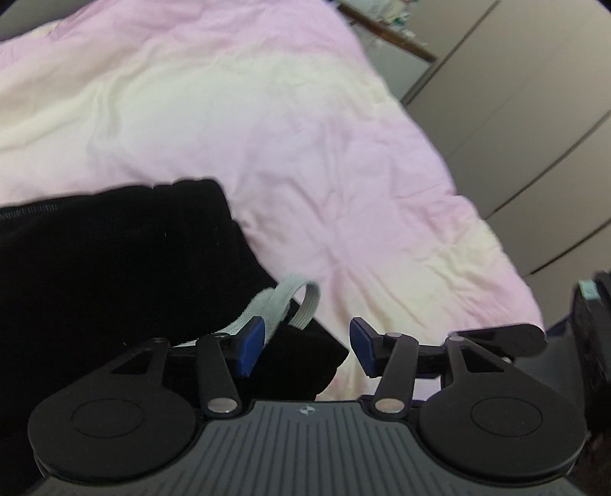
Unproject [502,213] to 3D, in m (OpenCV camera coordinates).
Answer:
(0.997, -0.213, 1.159)

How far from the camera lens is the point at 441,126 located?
50.02 inches

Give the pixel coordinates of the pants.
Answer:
[306, 359]

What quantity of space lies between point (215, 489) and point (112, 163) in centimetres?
31.4

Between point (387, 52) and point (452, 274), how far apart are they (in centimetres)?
104.9

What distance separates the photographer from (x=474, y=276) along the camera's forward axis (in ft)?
1.440

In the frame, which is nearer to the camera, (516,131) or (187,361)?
(187,361)

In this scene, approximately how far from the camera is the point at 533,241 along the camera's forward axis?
105.7 cm

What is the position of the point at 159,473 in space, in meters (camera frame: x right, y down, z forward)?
(-0.028, 0.042, 0.037)

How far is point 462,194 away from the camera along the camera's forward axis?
1.310 metres

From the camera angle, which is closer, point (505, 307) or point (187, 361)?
point (187, 361)

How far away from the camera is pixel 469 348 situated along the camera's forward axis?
8.1 centimetres

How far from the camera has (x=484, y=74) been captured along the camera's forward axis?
969 millimetres

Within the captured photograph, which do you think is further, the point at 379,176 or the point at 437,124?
the point at 437,124

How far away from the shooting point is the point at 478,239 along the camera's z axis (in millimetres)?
462

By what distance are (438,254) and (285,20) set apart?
61.4cm

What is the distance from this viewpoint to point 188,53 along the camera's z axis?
0.350 metres

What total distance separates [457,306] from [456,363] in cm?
38.0
